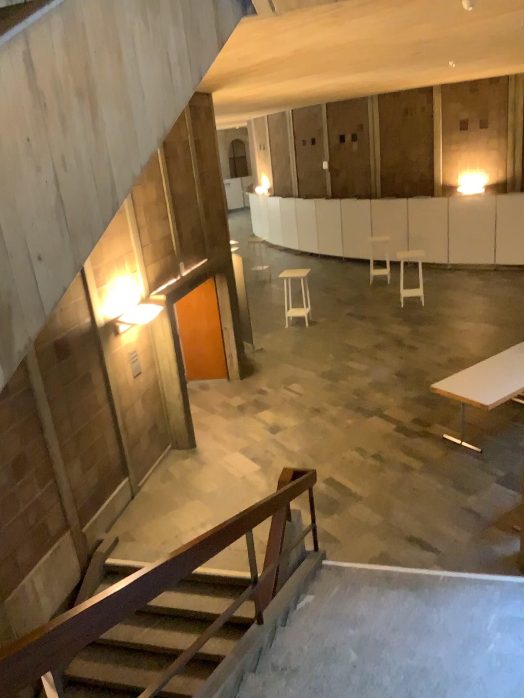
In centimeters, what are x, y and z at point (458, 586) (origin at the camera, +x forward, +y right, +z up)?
(438, 148, -184)

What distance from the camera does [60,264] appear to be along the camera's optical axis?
207 cm

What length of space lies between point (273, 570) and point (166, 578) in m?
1.95

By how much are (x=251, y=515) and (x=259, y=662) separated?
2.96 ft

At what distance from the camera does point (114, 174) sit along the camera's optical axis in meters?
2.44

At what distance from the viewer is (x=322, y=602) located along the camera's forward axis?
4.26 m

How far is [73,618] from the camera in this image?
1792 millimetres

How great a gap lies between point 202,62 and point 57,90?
1.63m

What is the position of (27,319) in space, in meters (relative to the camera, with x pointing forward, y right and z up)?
(1.88, -0.75, 0.07)

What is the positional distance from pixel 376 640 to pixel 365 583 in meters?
0.84

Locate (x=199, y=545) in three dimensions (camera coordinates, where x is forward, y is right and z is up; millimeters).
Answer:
(2680, -283, -938)

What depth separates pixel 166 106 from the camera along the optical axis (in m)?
2.89

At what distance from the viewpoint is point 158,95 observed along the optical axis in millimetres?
2816

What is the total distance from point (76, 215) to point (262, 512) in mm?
1965

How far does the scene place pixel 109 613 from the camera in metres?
1.94

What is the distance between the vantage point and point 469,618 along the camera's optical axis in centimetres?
398

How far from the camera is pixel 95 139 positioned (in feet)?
7.57
